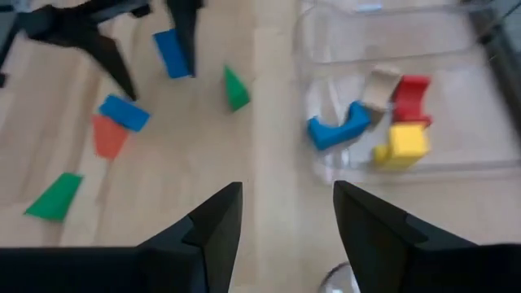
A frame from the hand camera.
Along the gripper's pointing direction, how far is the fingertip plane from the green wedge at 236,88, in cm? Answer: The green wedge at 236,88 is 23.7 cm ahead.
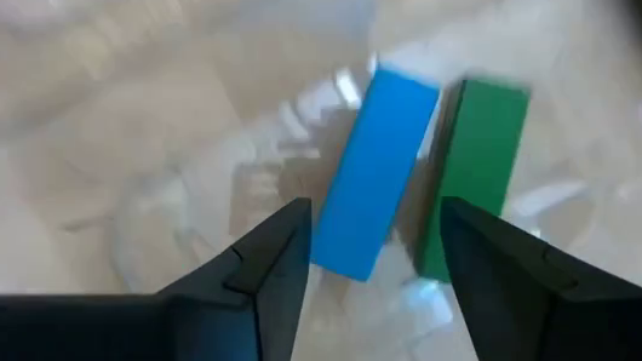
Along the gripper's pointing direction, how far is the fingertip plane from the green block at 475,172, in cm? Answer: The green block at 475,172 is 3.1 cm ahead.
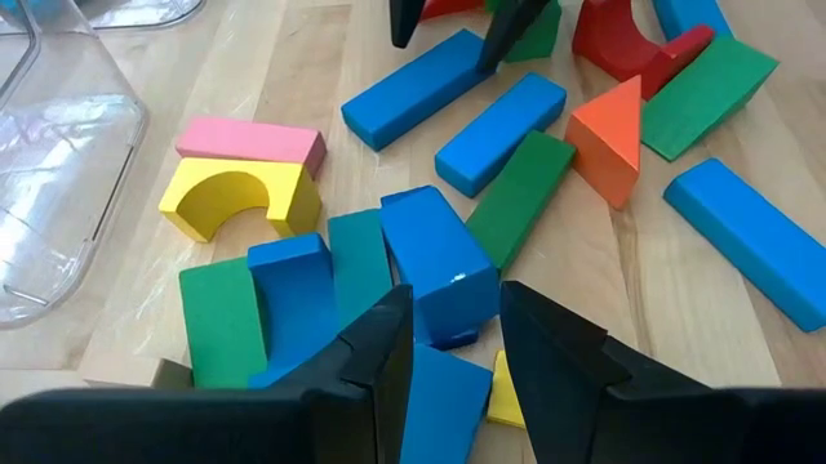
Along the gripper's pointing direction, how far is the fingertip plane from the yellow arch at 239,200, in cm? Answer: The yellow arch at 239,200 is 9.6 cm ahead.
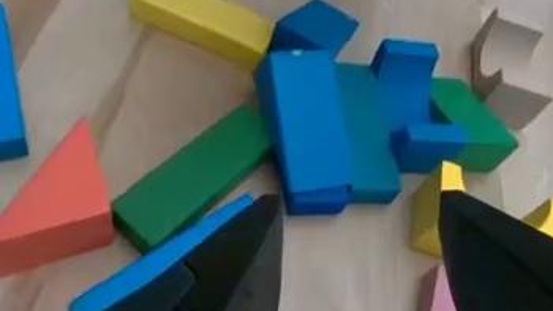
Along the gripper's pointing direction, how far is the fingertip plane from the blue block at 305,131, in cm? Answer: The blue block at 305,131 is 10.6 cm ahead.
